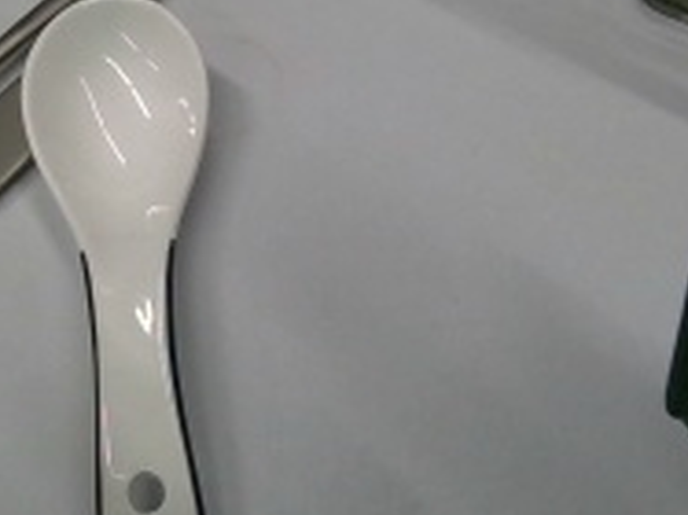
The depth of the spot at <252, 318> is 16 cm.
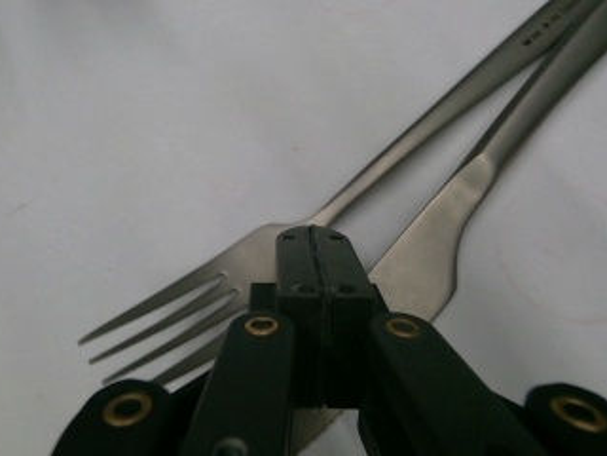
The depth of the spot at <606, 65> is 14 cm.
